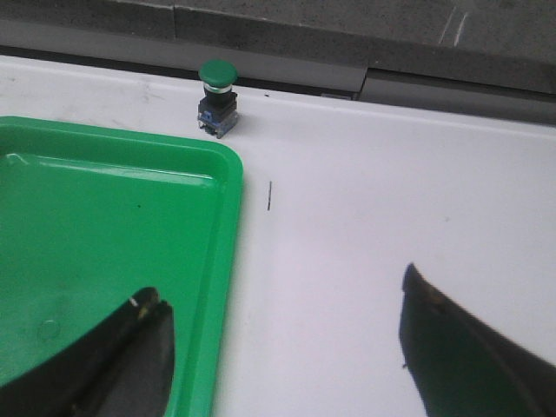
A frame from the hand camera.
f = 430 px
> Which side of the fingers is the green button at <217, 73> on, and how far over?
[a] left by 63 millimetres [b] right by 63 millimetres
[a]
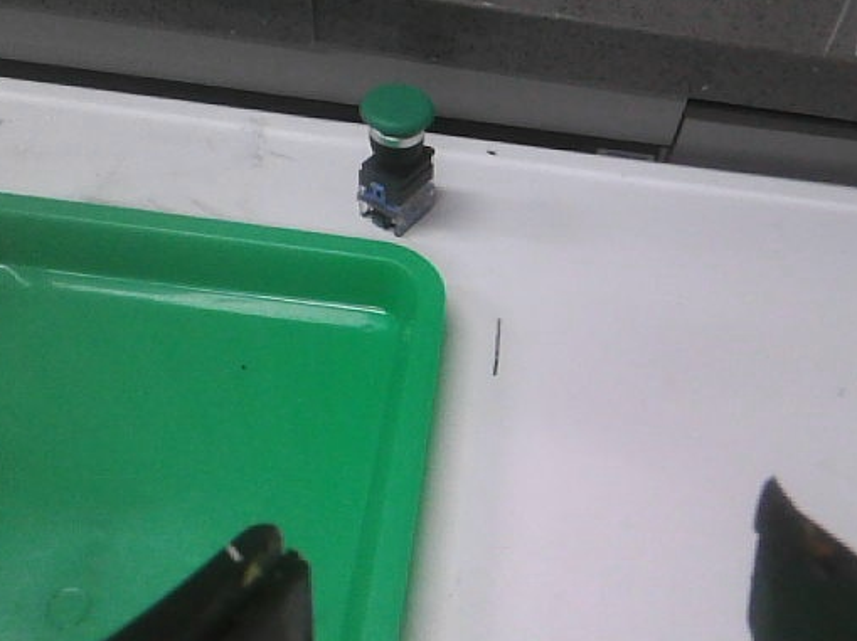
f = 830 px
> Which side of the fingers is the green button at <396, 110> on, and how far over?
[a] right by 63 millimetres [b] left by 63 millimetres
[b]
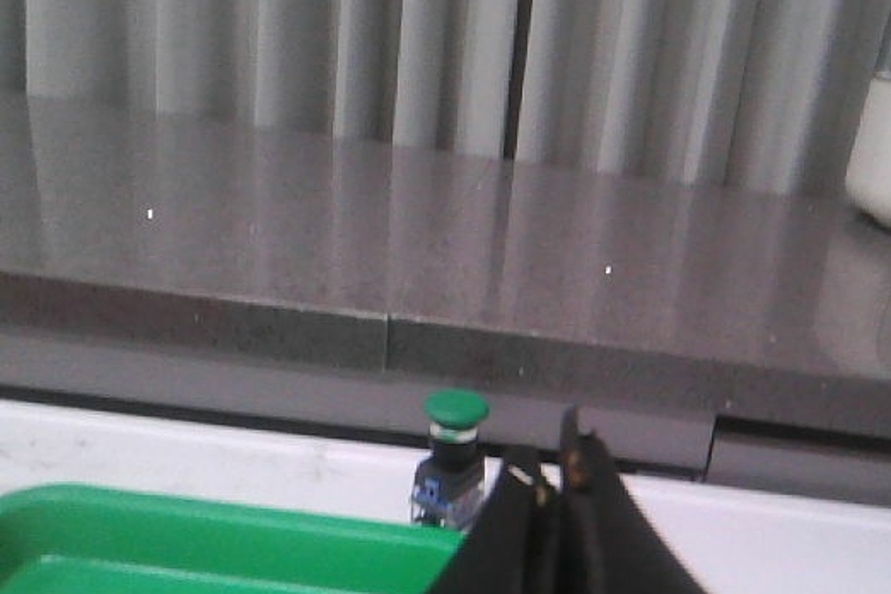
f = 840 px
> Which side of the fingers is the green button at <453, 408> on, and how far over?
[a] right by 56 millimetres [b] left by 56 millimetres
[b]
